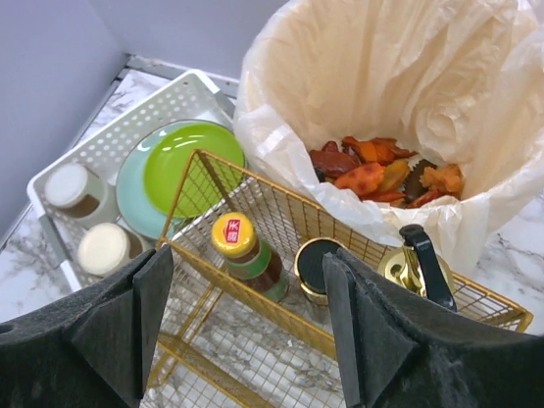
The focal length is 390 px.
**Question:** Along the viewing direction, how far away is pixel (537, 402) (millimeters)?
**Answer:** 41 mm.

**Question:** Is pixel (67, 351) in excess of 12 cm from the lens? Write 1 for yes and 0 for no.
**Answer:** 0

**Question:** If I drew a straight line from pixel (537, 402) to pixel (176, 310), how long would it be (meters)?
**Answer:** 0.499 m.

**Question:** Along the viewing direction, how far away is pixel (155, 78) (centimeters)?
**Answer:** 67.9 cm.

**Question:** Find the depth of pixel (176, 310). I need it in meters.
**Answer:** 0.501 m.

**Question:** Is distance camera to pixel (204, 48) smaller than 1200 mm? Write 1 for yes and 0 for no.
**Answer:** 1

